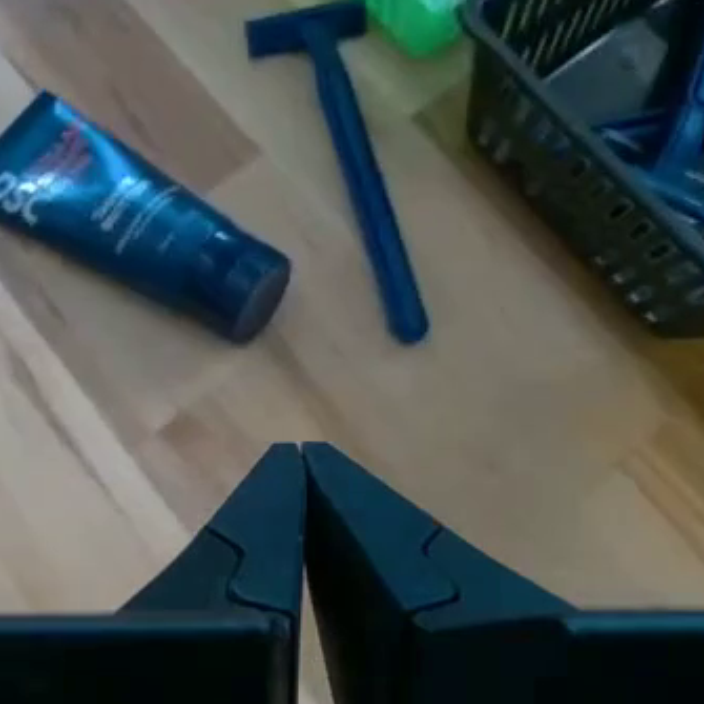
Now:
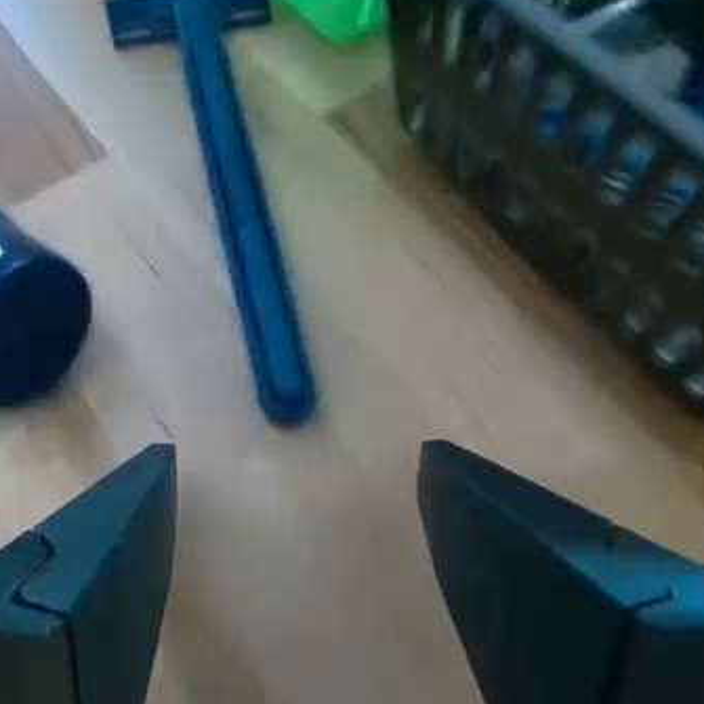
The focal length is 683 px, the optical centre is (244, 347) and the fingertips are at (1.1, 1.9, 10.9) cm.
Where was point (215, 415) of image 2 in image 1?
[363, 339]
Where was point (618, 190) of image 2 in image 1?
[614, 216]
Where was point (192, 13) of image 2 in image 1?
[315, 38]
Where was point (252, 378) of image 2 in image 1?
[385, 316]
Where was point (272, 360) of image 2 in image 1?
[404, 307]
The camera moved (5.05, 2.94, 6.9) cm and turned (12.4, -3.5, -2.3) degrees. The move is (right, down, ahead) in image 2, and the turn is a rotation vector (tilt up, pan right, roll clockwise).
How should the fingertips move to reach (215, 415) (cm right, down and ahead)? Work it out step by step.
In image 1: (363, 339)
Lens distortion: small
Corrected for the turn = (363, 339) rotated by (-12.4, 3.5, 2.3) degrees = (407, 496)
Disparity in x = 407 − 215 = 192 px
Pixels from centre = 407 − 244 = 163 px
Depth = (focal length × move right − pixels from centre × move ahead) / disparity = (683 × 5.05 − 163 × 6.9) / 192 = (3449.15 − 1124.7) / 192 = 2324.45 / 192 = 12.1 cm
Right of the camera = (x − centre x) × depth / focal length = (215 − 244) × 12.1 / 683 = -0.5 cm
Down from the camera = (y − centre y) × depth / focal length = (415 − 347) × 12.1 / 683 = 1.2 cm
Offset = (right, down, depth) − fingertips = (-0.5, 1.2, 12.1) − (1.1, 1.9, 10.9) = (-1.6, -0.7, 1.2) cm
Would the fingertips close on that exact spot? maybe
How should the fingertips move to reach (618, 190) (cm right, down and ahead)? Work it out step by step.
In image 1: (614, 216)
Lens distortion: small
Corrected for the turn = (614, 216) rotated by (-12.4, 3.5, 2.3) degrees = (666, 379)
Disparity in y = 379 − 190 = 189 px
Pixels from centre = 379 − 347 = 32 px
Depth = (focal length × move down − pixels from centre × move ahead) / disparity = (683 × 2.94 − 32 × 6.9) / 189 = (2008.02 − 220.8) / 189 = 1787.22 / 189 = 9.5 cm
Right of the camera = (x − centre x) × depth / focal length = (618 − 244) × 9.5 / 683 = 5.2 cm
Down from the camera = (y − centre y) × depth / focal length = (190 − 347) × 9.5 / 683 = -2.2 cm
Offset = (right, down, depth) − fingertips = (5.2, -2.2, 9.5) − (1.1, 1.9, 10.9) = (4.1, -4.1, -1.4) cm
Would the fingertips close on that exact spot? no
